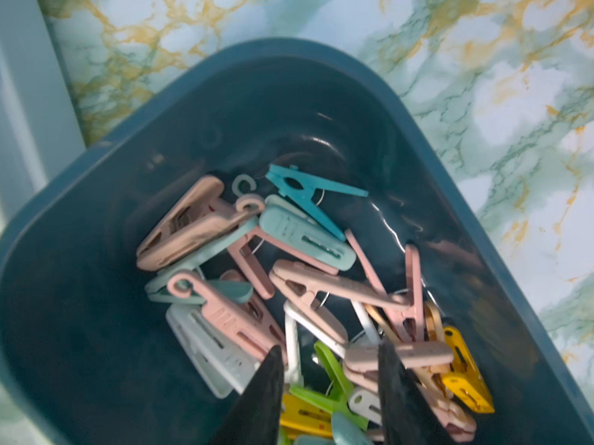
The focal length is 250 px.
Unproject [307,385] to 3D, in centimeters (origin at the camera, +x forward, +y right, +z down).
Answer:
(16.0, 0.8, 9.7)

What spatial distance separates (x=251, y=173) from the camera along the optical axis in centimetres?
14.4

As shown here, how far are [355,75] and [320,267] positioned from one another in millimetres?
89

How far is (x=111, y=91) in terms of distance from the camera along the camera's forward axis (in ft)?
0.475

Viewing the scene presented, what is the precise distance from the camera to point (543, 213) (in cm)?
14.3

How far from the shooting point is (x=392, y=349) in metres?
0.088

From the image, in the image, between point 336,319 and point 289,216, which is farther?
point 336,319

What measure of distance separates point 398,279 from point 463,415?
8.1 cm

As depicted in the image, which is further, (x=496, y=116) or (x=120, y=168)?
(x=496, y=116)

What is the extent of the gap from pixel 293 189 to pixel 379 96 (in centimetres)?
6.8

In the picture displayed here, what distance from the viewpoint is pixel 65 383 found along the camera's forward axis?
104 mm

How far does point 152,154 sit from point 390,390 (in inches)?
4.45

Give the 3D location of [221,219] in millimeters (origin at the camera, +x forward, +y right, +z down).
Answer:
(123, -35, -2)

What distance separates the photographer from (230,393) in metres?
0.150

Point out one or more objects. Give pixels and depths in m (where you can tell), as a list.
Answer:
- dark blue bin (50, 270)
- clothespins (312, 284): 0.134 m

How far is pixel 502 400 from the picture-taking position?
0.131 metres

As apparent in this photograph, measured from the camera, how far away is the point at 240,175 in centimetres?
14.3

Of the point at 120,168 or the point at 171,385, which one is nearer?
the point at 120,168
